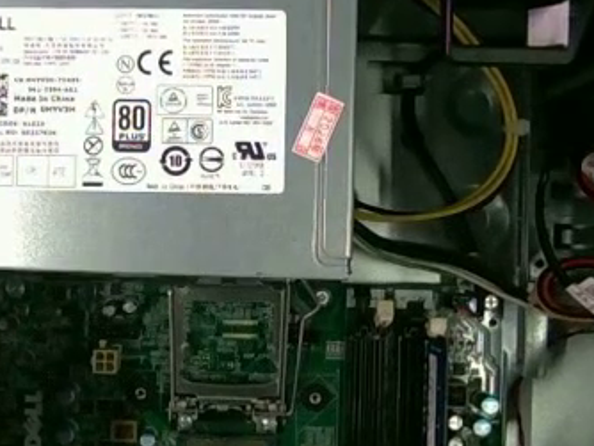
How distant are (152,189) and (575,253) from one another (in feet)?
0.736

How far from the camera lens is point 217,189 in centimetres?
16.1

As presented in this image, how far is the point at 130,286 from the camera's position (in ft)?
0.977

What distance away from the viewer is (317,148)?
0.537ft

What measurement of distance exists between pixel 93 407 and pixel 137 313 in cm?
4.5

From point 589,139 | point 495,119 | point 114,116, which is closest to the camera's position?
point 114,116

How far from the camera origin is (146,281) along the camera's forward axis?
29.8 cm

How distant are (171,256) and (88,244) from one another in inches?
0.77

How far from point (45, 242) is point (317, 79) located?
7.3cm

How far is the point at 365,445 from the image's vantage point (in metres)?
0.302

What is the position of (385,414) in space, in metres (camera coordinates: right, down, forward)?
(0.037, 0.081, 0.302)

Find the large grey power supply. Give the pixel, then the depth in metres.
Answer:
(72,103), 0.158 metres

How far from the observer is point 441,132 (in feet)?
1.065

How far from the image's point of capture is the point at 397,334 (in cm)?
30.3

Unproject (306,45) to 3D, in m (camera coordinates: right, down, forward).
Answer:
(0.002, -0.041, 0.164)

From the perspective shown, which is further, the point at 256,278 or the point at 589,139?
the point at 589,139

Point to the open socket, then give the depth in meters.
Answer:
(230, 340), 0.301 meters

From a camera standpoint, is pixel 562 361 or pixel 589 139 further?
pixel 562 361

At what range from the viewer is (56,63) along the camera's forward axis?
158 millimetres
